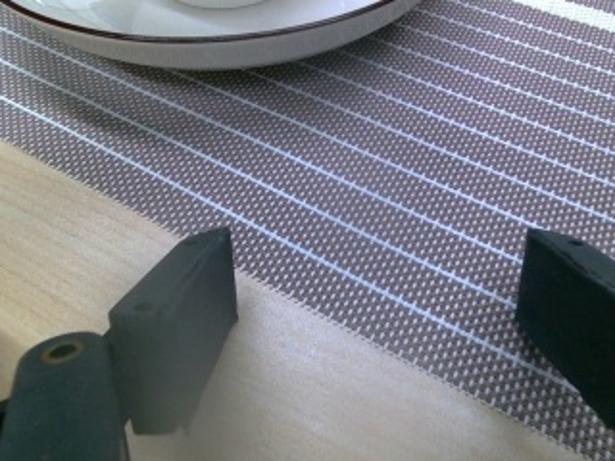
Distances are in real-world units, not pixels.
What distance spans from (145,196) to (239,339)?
0.05m

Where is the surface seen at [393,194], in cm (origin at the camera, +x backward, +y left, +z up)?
(-12.1, -2.5, 1.0)

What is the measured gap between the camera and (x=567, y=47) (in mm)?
149

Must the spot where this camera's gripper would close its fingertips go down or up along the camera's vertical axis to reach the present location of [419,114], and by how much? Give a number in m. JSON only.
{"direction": "up", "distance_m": 0.045}

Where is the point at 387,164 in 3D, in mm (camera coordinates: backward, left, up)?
(-127, -25, 20)

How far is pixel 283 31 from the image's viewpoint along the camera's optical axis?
0.11m

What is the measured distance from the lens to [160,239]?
0.392ft

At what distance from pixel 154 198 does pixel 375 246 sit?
0.07 metres

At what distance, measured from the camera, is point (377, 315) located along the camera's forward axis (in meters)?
0.10

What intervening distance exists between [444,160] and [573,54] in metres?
0.07

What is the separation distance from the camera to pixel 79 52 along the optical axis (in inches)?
6.32

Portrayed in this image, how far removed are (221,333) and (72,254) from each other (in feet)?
0.18

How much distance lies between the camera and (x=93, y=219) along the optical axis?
0.406ft

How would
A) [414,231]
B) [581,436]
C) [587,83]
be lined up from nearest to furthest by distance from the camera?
[581,436]
[414,231]
[587,83]

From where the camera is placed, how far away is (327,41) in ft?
0.39

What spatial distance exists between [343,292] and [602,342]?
0.192ft

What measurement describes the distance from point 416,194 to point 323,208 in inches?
1.08

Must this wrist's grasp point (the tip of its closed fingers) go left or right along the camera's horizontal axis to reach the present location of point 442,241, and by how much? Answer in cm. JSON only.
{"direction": "right", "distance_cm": 2.0}

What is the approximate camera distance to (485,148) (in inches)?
5.03

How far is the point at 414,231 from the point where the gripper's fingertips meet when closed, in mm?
14

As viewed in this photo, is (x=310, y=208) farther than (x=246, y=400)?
Yes

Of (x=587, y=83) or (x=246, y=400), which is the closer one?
(x=246, y=400)

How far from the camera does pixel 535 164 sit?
0.12 m

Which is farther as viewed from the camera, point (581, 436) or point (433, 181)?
point (433, 181)

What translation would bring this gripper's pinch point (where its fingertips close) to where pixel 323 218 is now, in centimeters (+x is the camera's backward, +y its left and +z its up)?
(-0.8, 1.3, 1.0)

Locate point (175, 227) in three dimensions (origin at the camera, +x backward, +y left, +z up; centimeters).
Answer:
(-12.1, 3.7, 0.1)

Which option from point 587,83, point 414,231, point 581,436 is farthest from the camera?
point 587,83
